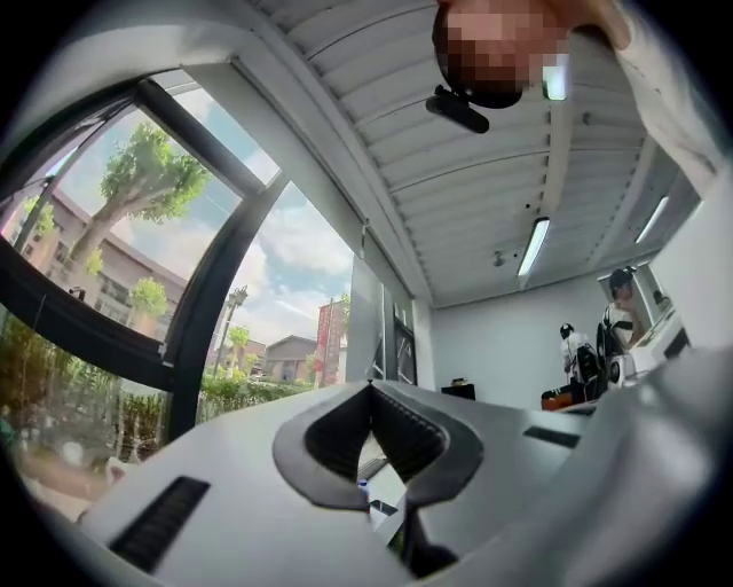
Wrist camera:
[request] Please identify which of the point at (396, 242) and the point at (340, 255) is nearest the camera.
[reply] the point at (340, 255)
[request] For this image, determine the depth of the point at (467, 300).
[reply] 11 ft
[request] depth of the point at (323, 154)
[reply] 4 ft
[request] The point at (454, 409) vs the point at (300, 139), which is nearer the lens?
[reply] the point at (454, 409)
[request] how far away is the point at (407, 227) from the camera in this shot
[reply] 7 ft
